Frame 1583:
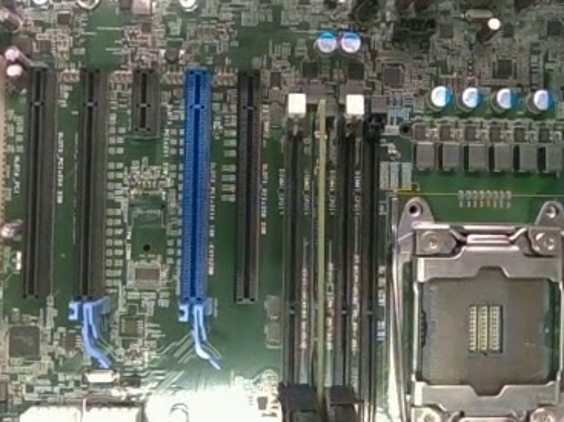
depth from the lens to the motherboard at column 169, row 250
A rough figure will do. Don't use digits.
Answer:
Two hundred forty-three millimetres.
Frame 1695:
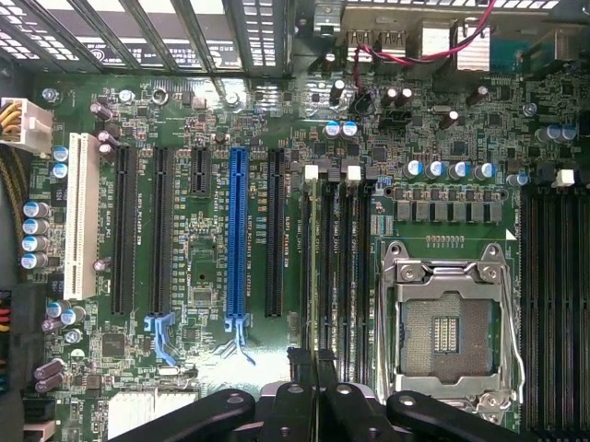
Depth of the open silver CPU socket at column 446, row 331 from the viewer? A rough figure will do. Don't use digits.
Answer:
Two hundred millimetres.
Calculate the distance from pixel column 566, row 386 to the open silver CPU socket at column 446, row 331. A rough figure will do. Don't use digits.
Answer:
Seventy-six millimetres.
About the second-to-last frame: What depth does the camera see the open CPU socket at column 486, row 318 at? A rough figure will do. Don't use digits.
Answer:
Two hundred forty-three millimetres.
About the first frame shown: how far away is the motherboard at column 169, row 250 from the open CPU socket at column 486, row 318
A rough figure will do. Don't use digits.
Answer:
One hundred twenty-nine millimetres.
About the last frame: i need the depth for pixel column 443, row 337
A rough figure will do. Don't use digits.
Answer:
Two hundred millimetres.
